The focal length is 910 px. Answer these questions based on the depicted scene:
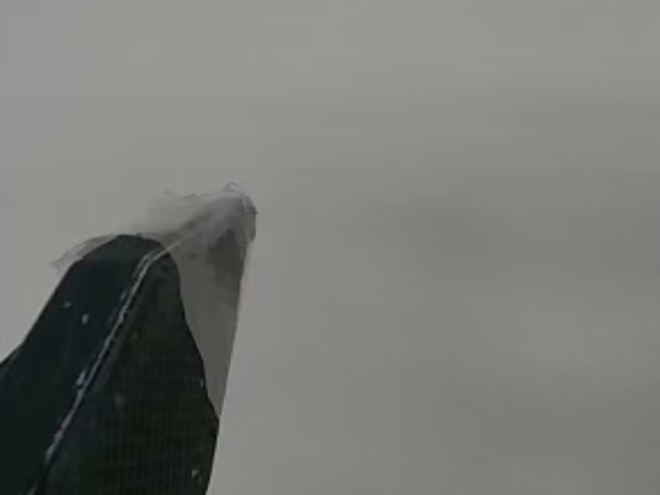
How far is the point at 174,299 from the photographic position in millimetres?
81

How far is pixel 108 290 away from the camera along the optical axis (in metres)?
0.074

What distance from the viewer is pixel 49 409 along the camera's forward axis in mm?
65

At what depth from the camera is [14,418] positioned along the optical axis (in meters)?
0.065

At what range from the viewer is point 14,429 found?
64 millimetres

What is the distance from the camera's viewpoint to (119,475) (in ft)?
0.228
